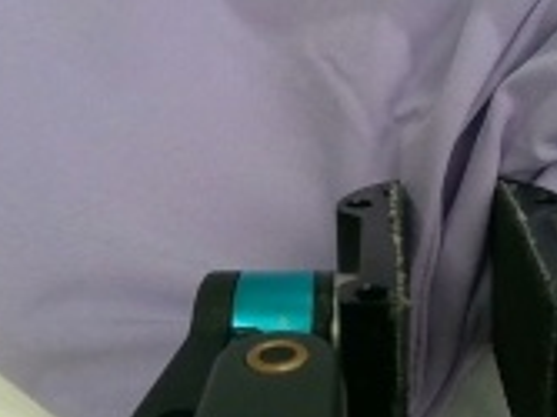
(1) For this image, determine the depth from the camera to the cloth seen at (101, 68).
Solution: 13.6 cm
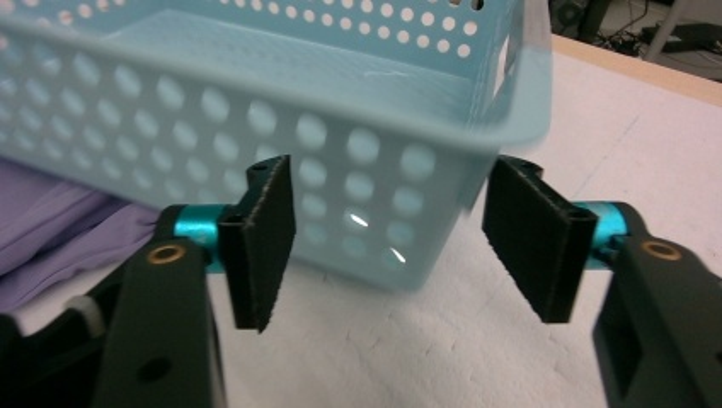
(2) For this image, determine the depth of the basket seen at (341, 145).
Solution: 10.1 cm
